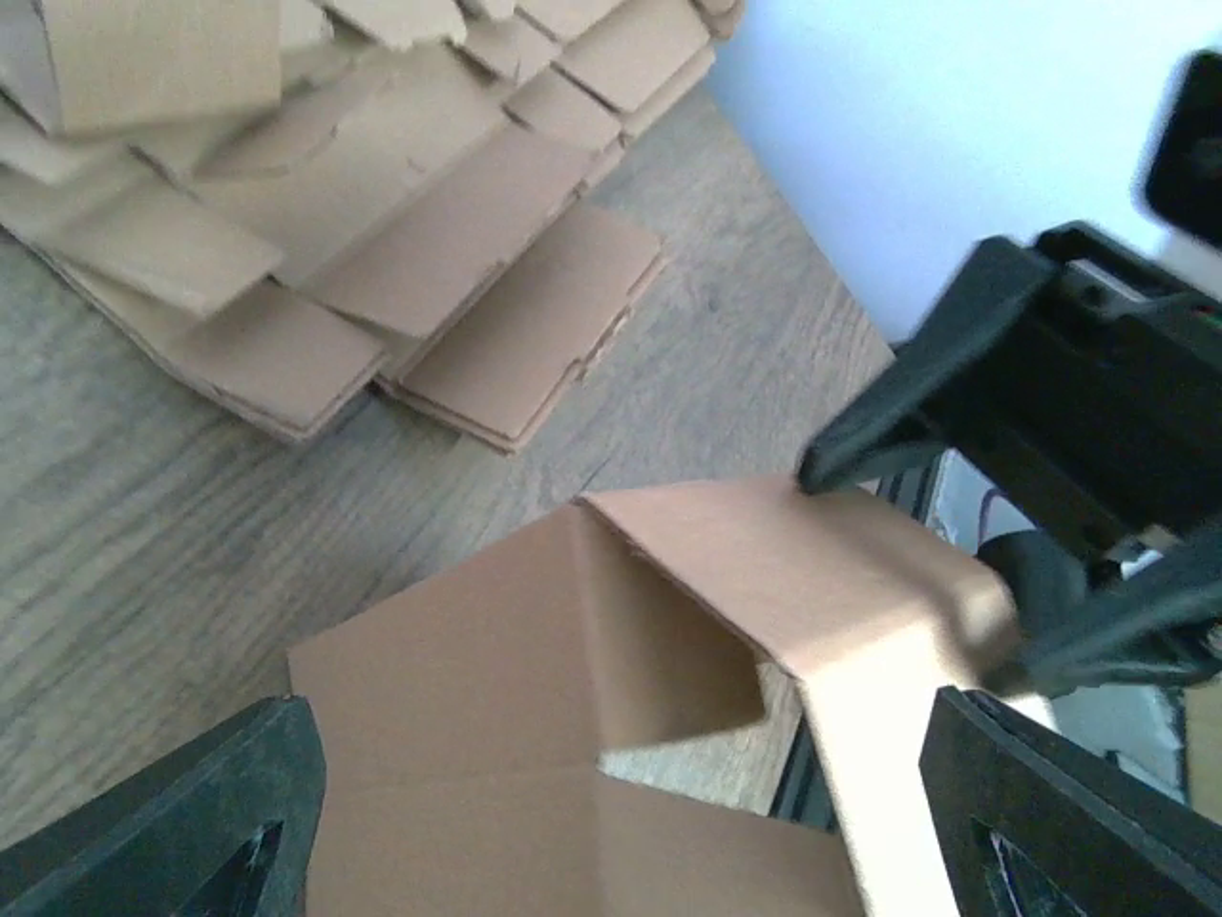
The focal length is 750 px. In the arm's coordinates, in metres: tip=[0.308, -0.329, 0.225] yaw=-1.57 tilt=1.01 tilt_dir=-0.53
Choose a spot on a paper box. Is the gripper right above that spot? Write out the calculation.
Paper box: pixel (604, 629)
Spot straight below the gripper: (222, 757)
Gap right in the picture ≈ 0.022 m
Gap up in the picture ≈ 0.021 m
Picture right, in the arm's axes = (cos(yaw), sin(yaw)) = (cos(-1.57), sin(-1.57)) = (0.001, -1.000)
Picture up, in the arm's axes = (-sin(yaw), cos(yaw)) = (1.000, 0.001)
Move = gap right × picture right + gap up × picture up = 0.022 × (0.001, -1.000) + 0.021 × (1.000, 0.001) = (0.021, -0.022) m
New position = tip + move = (0.308, -0.329) + (0.021, -0.022) = (0.329, -0.351) m
Distance to move = √(0.021² + (-0.022)²) = 0.030 m
Lined up (within 0.02 m)? 0.030 ≥ 0.02, so no
